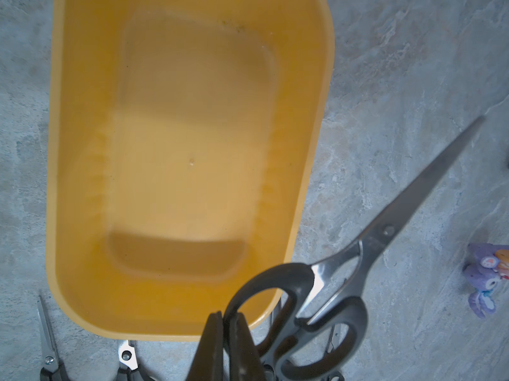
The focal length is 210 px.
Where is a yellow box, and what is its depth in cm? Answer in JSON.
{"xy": [189, 86], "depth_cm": 18.1}
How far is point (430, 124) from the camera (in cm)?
23.0
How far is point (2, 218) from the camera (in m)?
0.18
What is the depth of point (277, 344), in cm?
9.4
